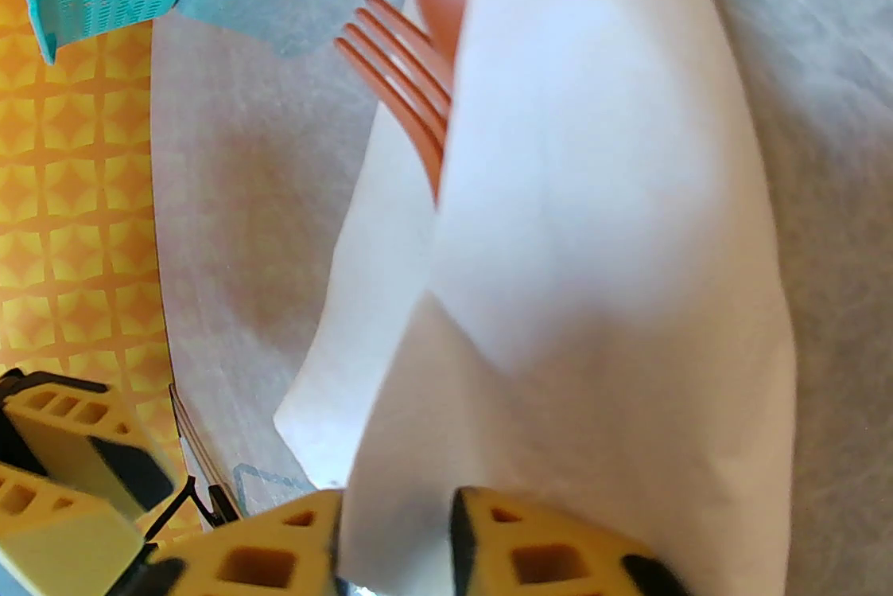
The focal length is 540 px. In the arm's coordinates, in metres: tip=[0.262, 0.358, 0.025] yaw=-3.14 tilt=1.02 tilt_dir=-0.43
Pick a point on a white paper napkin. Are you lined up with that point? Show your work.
White paper napkin: pixel (594, 355)
Going straight down, the gripper lands at: (493, 457)
Error right in the image ~ 0.030 m
Error up in the image ~ 0.035 m
Image right, in the arm's axes = (cos(yaw), sin(yaw)) = (cos(-3.14), sin(-3.14)) = (-1.000, -0.002)
Image up, in the arm's axes = (-sin(yaw), cos(yaw)) = (0.002, -1.000)
Move = error right * image right + error up * image up = 0.030 * (-1.000, -0.002) + 0.035 * (0.002, -1.000) = (-0.030, -0.035) m
New position = tip + move = (0.262, 0.358) + (-0.030, -0.035) = (0.232, 0.323) m
Length of the move = sqrt((-0.030)**2 + (-0.035)**2) = 0.046 m
Lined up (within 0.02 m)? 0.046 >= 0.02, so no
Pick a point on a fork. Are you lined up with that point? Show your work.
Fork: pixel (389, 52)
Going straight down, the gripper lands at: (493, 457)
Error right in the image ~ -0.014 m
Error up in the image ~ 0.081 m
Image right, in the arm's axes = (cos(yaw), sin(yaw)) = (cos(-3.14), sin(-3.14)) = (-1.000, -0.002)
Image up, in the arm's axes = (-sin(yaw), cos(yaw)) = (0.002, -1.000)
Move = error right * image right + error up * image up = -0.014 * (-1.000, -0.002) + 0.081 * (0.002, -1.000) = (0.014, -0.081) m
New position = tip + move = (0.262, 0.358) + (0.014, -0.081) = (0.276, 0.277) m
Length of the move = sqrt(0.014**2 + (-0.081)**2) = 0.082 m
Lined up (within 0.02 m)? 0.082 >= 0.02, so no
